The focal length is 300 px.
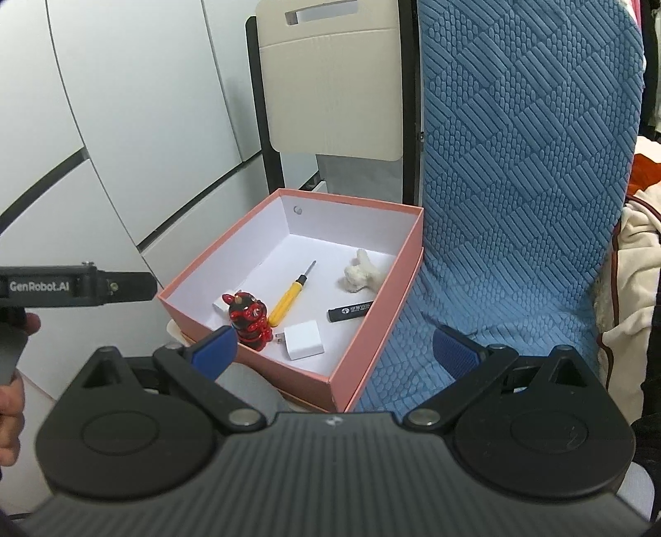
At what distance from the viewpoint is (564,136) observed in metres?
0.326

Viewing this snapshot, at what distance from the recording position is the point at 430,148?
43.6 cm

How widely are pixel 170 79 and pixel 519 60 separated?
2.010 feet

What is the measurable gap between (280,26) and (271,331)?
53.8cm

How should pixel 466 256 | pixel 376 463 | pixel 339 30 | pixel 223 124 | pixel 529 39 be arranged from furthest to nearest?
pixel 223 124 → pixel 466 256 → pixel 339 30 → pixel 529 39 → pixel 376 463

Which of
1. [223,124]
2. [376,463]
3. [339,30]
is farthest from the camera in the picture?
[223,124]

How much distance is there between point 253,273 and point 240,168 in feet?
0.992

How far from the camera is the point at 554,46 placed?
25.9 cm

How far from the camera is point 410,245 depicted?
1.484 ft

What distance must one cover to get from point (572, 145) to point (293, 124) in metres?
0.496

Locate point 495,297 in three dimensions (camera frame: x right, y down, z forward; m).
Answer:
(0.274, 0.077, 0.470)

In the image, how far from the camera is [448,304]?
0.474m

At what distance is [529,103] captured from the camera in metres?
0.329

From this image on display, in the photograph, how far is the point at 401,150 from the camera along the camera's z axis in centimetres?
49.1

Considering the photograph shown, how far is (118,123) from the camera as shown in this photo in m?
0.415

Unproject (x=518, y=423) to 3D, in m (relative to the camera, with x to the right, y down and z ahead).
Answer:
(0.037, 0.035, 0.047)

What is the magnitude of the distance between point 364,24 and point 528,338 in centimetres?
55.6

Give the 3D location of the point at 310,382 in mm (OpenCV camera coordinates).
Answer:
(-25, 135, 299)

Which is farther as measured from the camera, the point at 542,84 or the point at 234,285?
the point at 234,285

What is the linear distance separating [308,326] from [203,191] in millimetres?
419

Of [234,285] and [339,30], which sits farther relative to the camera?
[234,285]

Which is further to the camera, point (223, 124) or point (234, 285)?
point (223, 124)

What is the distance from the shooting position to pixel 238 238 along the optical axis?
54.2cm
